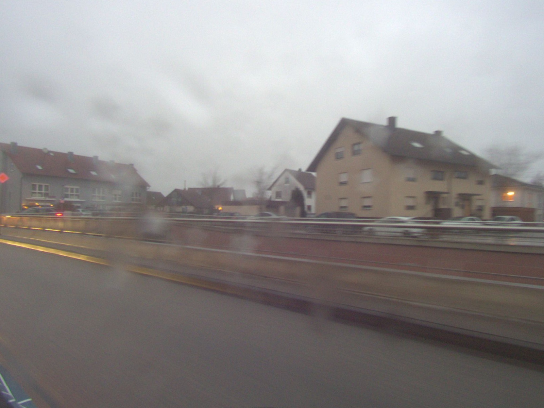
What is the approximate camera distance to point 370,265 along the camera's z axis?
1371cm

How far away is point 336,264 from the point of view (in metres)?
14.7

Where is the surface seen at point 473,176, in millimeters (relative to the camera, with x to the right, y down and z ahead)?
(21492, -2794, 36654)

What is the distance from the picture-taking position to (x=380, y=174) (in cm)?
3197

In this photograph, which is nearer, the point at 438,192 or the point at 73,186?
the point at 438,192

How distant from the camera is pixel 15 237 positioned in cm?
1616

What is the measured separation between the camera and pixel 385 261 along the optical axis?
13.4m

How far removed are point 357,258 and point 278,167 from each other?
11243 millimetres

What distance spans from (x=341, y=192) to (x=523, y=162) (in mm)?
22697

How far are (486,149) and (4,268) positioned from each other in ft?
56.6

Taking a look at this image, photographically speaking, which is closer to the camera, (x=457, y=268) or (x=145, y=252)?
(x=145, y=252)

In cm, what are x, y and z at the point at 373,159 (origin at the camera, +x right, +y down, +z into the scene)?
(974, -411, 3272)

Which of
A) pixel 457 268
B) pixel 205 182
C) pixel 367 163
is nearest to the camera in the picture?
pixel 457 268

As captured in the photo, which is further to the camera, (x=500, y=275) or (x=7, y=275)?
(x=500, y=275)

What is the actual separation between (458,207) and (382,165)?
1049cm

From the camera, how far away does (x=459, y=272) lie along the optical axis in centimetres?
1171

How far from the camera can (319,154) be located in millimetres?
39274

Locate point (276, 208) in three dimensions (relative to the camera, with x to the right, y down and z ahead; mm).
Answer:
(542, 518, 37485)

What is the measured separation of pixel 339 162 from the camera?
37137mm

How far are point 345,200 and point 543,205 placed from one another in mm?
37598

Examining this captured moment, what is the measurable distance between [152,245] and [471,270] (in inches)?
405

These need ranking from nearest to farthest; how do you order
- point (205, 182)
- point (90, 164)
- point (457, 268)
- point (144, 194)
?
point (457, 268), point (205, 182), point (90, 164), point (144, 194)

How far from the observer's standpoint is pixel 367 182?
110 ft
